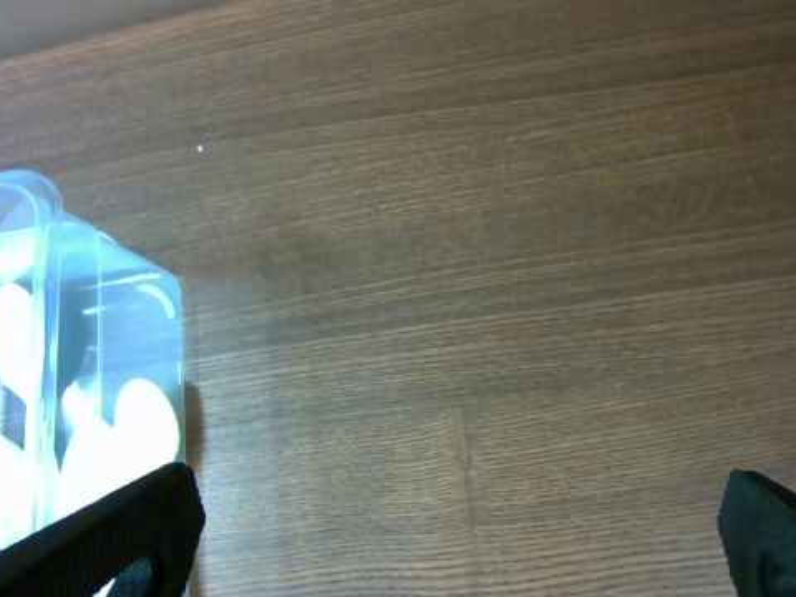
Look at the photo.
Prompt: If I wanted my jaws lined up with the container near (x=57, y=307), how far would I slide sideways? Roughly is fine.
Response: Left by 155 mm.

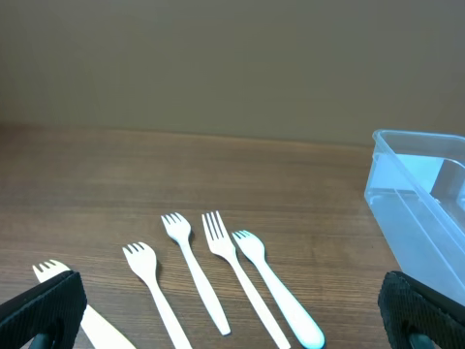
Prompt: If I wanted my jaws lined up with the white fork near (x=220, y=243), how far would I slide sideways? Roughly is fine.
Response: Left by 16 mm.

